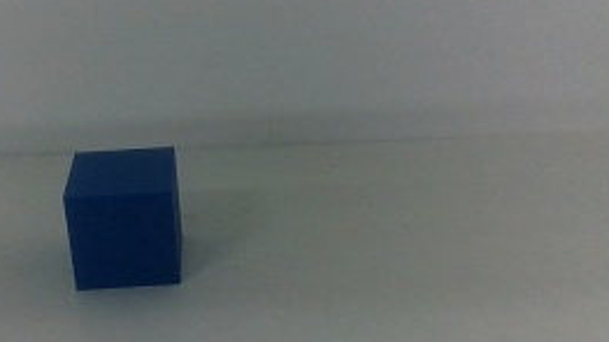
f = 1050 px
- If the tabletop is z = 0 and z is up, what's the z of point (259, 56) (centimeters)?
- 5.5 cm
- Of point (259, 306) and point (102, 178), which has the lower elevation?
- point (259, 306)
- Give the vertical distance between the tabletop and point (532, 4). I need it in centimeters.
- 8.5 cm
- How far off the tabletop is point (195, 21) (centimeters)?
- 7.8 cm
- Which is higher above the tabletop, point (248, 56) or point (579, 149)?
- point (248, 56)
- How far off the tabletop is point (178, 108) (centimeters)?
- 2.2 cm
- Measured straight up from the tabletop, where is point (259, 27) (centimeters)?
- 7.4 cm
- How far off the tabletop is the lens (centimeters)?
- 26.5 cm
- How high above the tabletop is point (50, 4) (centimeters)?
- 9.0 cm
